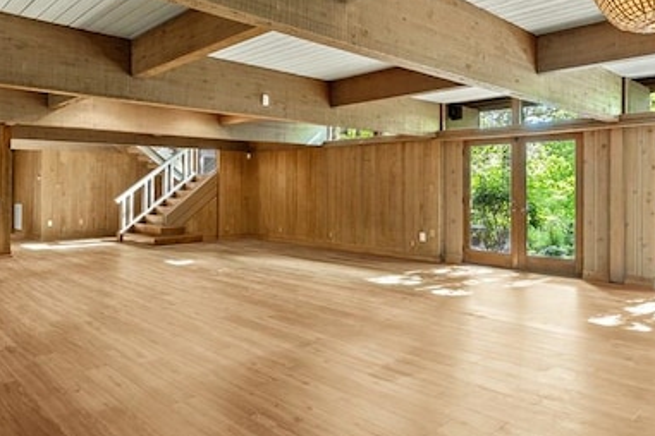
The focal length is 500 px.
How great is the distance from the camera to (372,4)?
2.68 meters

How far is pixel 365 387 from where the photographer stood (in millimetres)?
3076

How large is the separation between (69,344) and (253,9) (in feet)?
9.86

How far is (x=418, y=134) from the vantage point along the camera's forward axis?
7.88 m

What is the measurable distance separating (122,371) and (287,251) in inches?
249

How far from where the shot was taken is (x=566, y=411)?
2793 millimetres

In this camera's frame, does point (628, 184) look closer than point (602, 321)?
No

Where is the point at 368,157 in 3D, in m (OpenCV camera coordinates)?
(0.77, -1.18, 9.41)

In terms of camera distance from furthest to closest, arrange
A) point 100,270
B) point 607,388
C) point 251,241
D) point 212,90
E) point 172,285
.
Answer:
1. point 251,241
2. point 100,270
3. point 172,285
4. point 212,90
5. point 607,388

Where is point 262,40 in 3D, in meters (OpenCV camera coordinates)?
(-0.60, -1.64, 4.43)

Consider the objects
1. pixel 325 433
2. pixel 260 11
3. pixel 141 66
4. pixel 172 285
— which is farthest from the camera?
pixel 172 285

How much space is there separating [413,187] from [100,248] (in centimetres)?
622

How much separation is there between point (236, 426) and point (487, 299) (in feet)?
12.0

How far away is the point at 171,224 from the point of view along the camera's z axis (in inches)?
422

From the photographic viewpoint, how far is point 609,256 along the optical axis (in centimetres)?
667

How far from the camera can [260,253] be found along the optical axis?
365 inches

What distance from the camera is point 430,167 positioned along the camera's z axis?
8468 millimetres

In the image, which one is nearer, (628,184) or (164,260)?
(628,184)

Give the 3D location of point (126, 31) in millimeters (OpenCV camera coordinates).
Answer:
(-1655, -1538, 3939)

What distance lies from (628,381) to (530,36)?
274 cm

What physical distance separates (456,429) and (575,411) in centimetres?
73

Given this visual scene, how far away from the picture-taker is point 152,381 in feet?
10.2

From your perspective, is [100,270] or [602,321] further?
[100,270]
